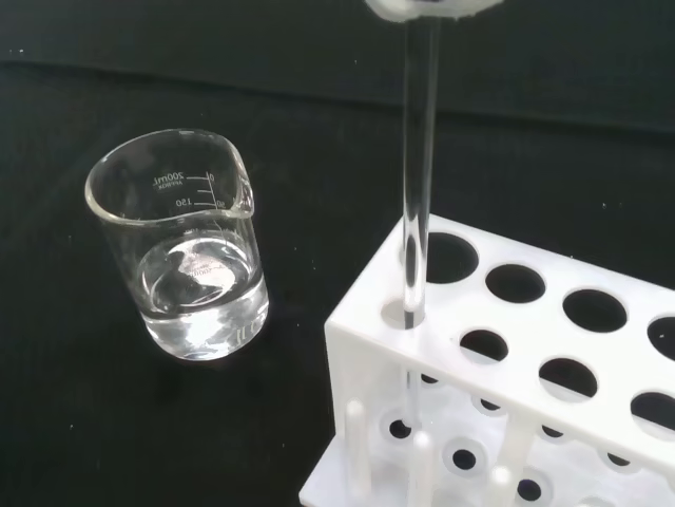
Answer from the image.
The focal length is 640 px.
Taking 39 cm as the threshold, is the spot at pixel column 85, row 437 beyond it from the camera? (Y/N) -> N
Taking 15 cm as the threshold, is the spot at pixel column 291, row 451 beyond it from the camera? (Y/N) -> Y
Taking 50 cm as the threshold, is the spot at pixel column 299, row 264 beyond it from the camera? (Y/N) -> N
Taking 22 cm as the threshold, is the spot at pixel column 136, row 333 beyond it from the camera? (Y/N) -> Y
Taking 10 cm as the threshold, is the spot at pixel column 513, row 297 beyond it from the camera? (Y/N) -> Y
Taking 10 cm as the threshold, is the spot at pixel column 252, row 254 beyond it from the camera? (Y/N) -> Y
How far is it from the spot at pixel column 17, row 434 over to the spot at pixel column 513, row 297? Reply in plain English. -> The distance is about 23.8 cm.
